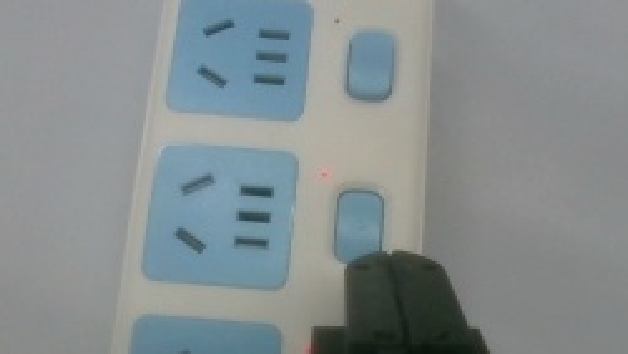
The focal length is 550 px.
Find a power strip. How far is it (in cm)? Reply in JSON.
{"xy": [285, 156], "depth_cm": 13.4}
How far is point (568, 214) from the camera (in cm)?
16.5
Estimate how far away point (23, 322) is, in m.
0.15
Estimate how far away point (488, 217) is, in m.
0.16
